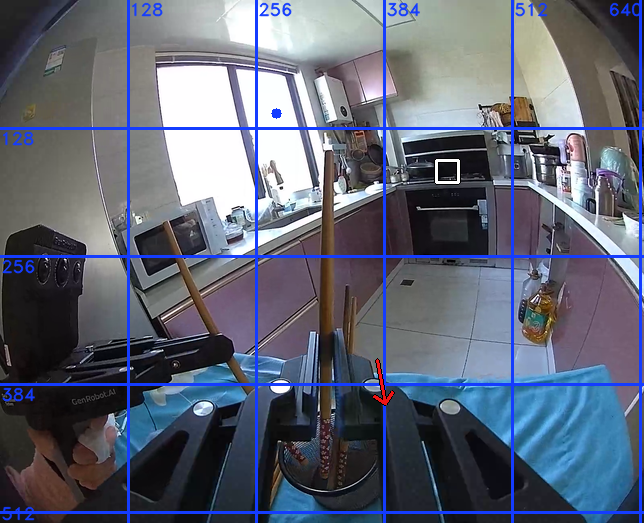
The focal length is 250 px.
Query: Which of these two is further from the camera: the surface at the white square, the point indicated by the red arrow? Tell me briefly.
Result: The surface at the white square, I'd say.
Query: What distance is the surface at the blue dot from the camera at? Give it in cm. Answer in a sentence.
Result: Its depth is about 187 cm.
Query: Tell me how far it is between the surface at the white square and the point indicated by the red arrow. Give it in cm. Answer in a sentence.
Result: They're about 258 cm apart.
